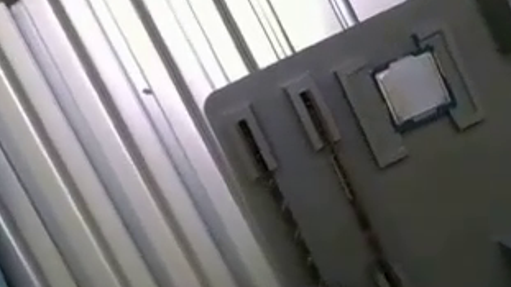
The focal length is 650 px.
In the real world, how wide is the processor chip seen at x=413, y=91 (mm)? 33 millimeters
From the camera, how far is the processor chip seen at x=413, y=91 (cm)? 34.4 centimeters
